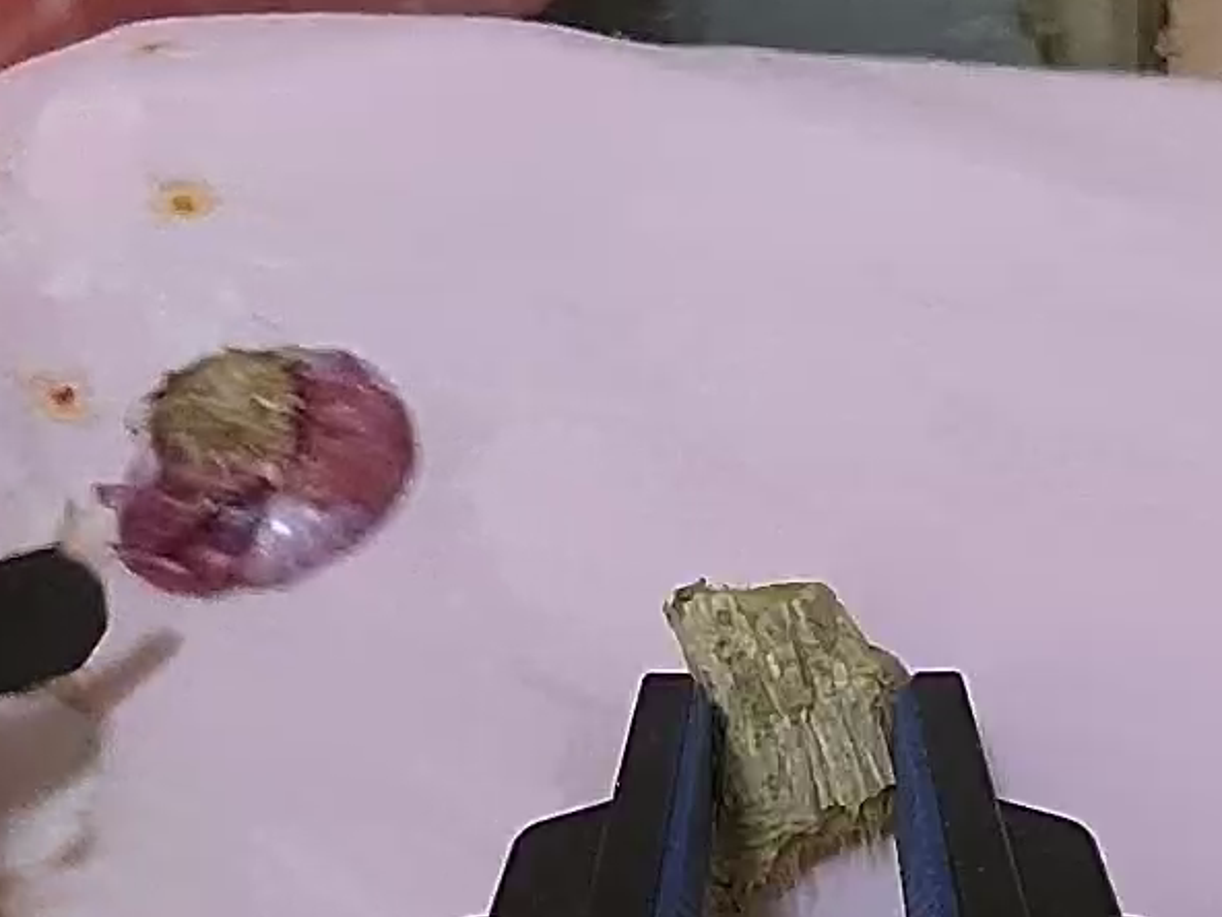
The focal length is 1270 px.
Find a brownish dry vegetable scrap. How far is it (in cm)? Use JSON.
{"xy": [799, 686], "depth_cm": 12.5}
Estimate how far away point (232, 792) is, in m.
0.14
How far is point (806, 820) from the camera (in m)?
0.12
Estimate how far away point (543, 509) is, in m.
0.17
